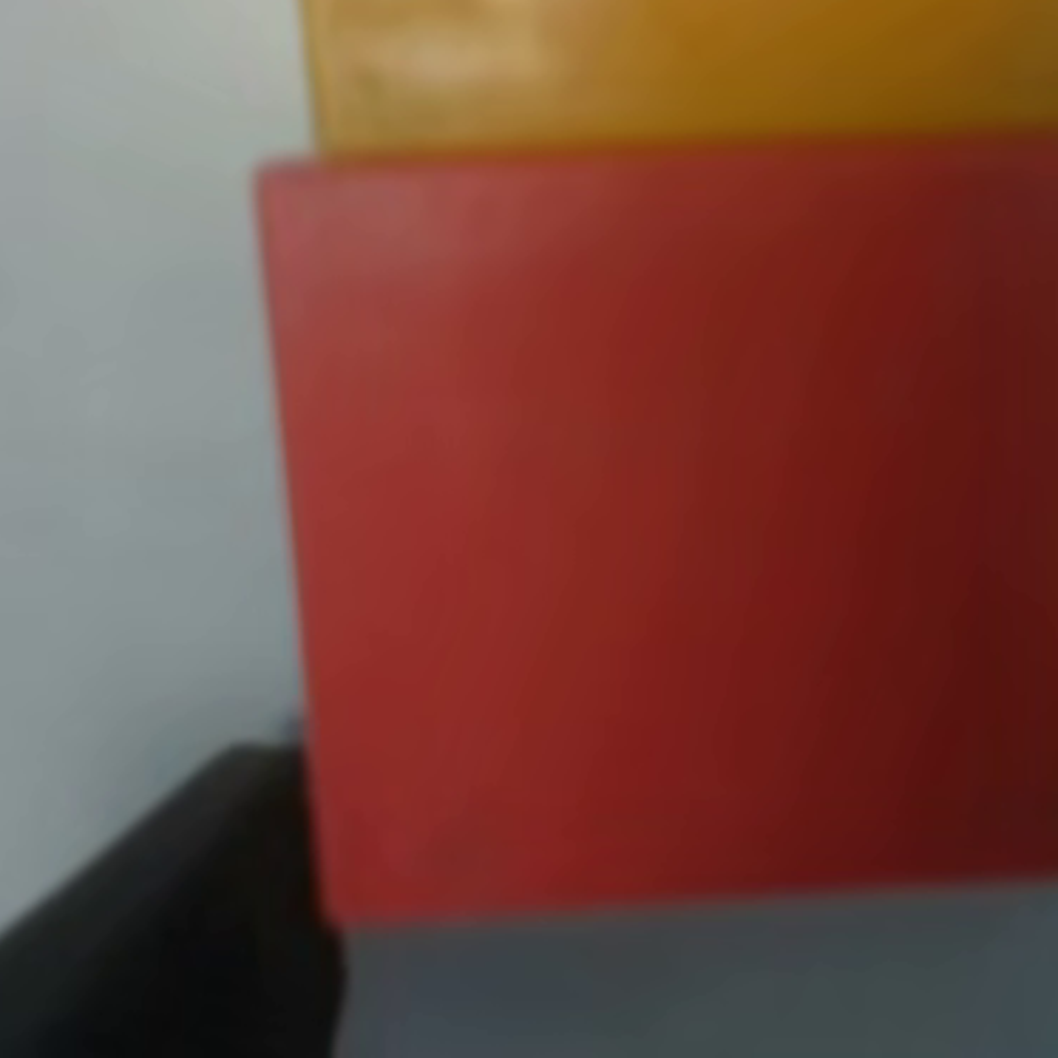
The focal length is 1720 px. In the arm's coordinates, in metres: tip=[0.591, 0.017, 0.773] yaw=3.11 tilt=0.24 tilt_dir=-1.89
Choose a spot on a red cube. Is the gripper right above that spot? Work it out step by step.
Red cube: at (693, 534)
Where the gripper would land: (804, 769)
Offset right in the image ~ -0.010 m
Offset up in the image ~ 0.027 m
Image right, in the arm's axes = (cos(yaw), sin(yaw)) = (cos(3.11), sin(3.11)) = (-1.000, 0.032)
Image up, in the arm's axes = (-sin(yaw), cos(yaw)) = (-0.032, -1.000)
Move = offset right * image right + offset up * image up = -0.010 * (-1.000, 0.032) + 0.027 * (-0.032, -1.000) = (0.009, -0.027) m
Target = tip + move = (0.591, 0.017) + (0.009, -0.027) = (0.600, -0.010) m
Distance to move = sqrt(0.009**2 + (-0.027)**2) = 0.028 m
Lined up (within 0.02 m)? 0.028 >= 0.02, so no
